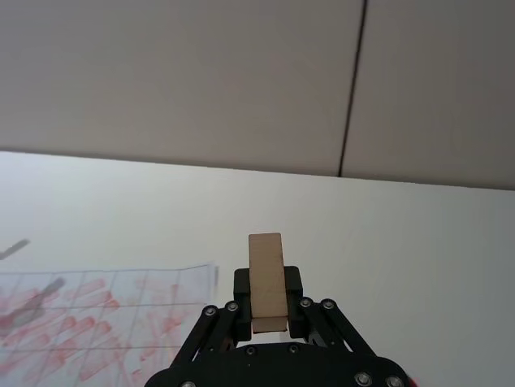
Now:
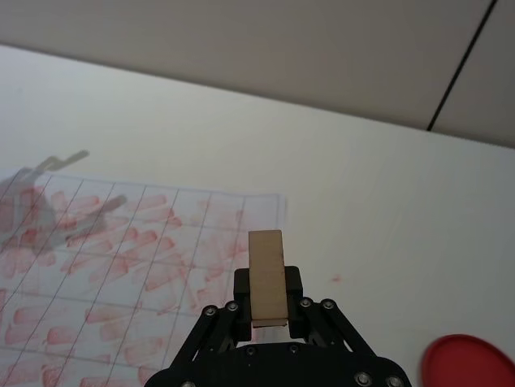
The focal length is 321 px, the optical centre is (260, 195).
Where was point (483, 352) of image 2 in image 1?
hidden
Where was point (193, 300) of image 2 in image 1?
[128, 383]
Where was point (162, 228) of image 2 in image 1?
[100, 313]
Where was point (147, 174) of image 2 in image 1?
[86, 260]
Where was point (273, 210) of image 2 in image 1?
[205, 280]
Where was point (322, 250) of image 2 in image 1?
hidden
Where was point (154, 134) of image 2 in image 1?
[94, 219]
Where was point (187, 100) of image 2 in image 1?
[126, 182]
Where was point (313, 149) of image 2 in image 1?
[242, 215]
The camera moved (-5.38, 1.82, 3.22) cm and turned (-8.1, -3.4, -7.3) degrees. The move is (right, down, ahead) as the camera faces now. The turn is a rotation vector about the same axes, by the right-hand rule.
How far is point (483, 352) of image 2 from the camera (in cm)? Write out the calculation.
Same point in image 1: hidden, so can't triangulate
Estimated depth ~ 21.8 cm
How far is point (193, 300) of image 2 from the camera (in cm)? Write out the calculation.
Same point in image 1: (128, 383)
Lens distortion: small
Without the rotation = (128, 383) rotated by (8.1, 3.4, 7.3) degrees = (139, 308)
Disparity in x = 139 - 193 = -54 px
Pixels from centre = 139 - 260 = -121 px
Depth = (focal length * move right - pixels from centre * move ahead) / disparity = (321 * (-5.38) - (-121) * 3.22) / (-54) = (-1726.98 - (-389.62)) / (-54) = -1337.36 / (-54) = 24.8 cm
